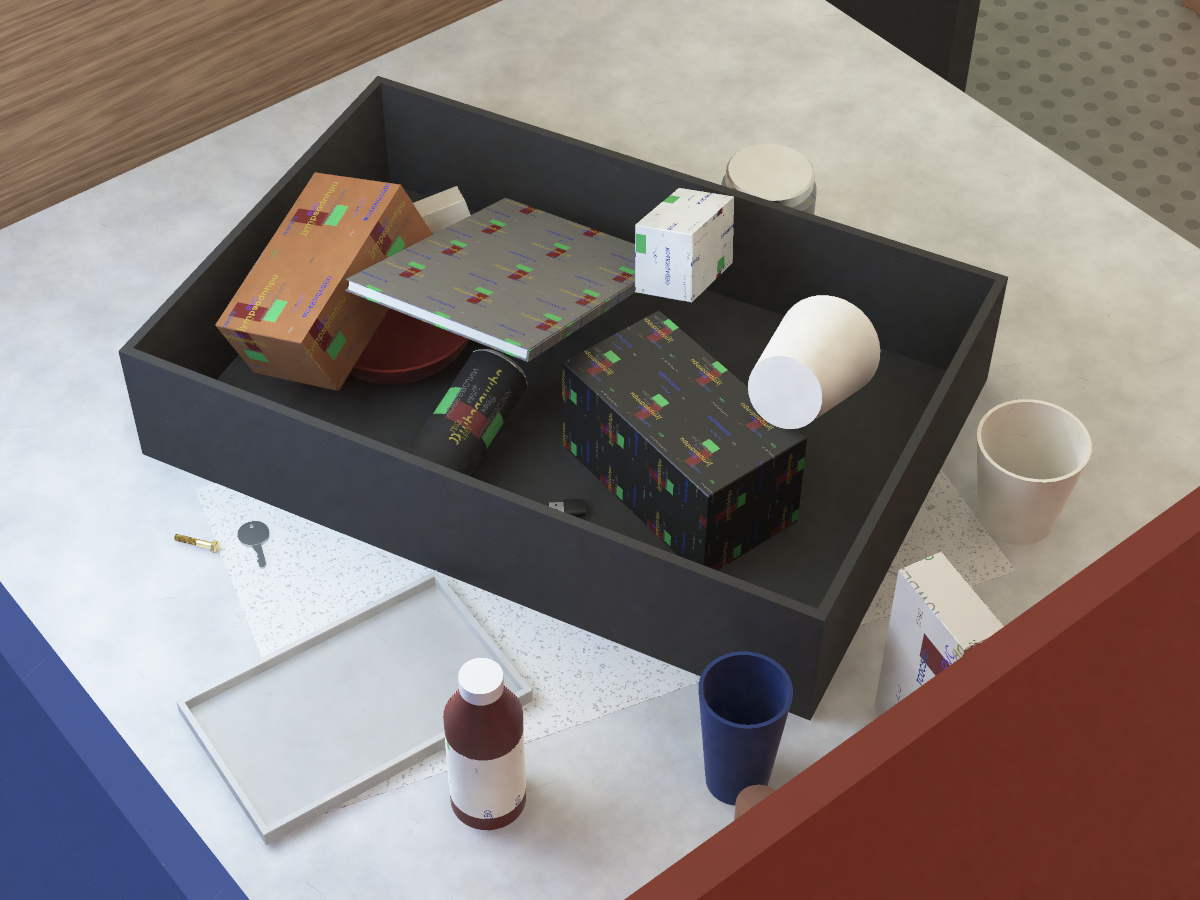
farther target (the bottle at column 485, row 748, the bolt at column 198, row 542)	The bolt.
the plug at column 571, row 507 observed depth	1.64 m.
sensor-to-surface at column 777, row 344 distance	1.57 m.
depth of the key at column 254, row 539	1.63 m.
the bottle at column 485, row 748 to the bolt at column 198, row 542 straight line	0.37 m.
